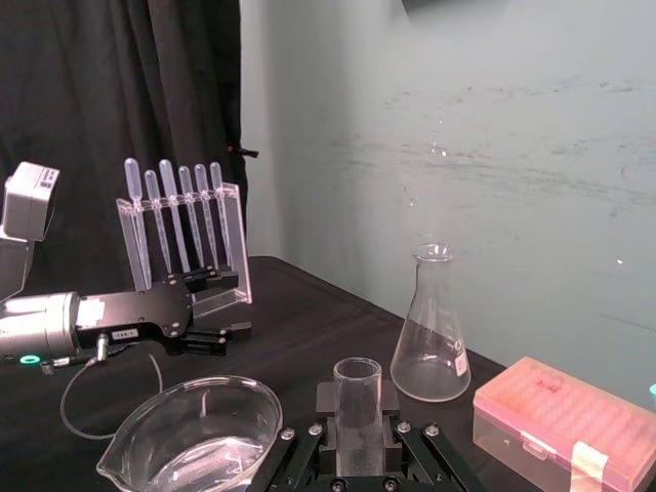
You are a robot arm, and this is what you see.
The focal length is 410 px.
What depth would a depth sensor at the camera report for the tube at <357, 410>? Use centimeters. No need to be exact. Say it as you would aloud. Fifteen centimetres.
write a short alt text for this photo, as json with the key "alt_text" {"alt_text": "a robot arm and lab items, including clear containers, a rack of droppers and a pink-lidded box, on a black-covered table"}
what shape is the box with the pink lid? it's a rectangular box with a flat lid.
Tell me the distance from the viewpoint to the point at <226, 109>. Use centimeters. No need to be exact. Say it as you would aloud. One hundred sixteen centimetres.
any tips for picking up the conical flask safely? grip it gently but firmly around the body and keep it upright, since it looks like breakable glass.
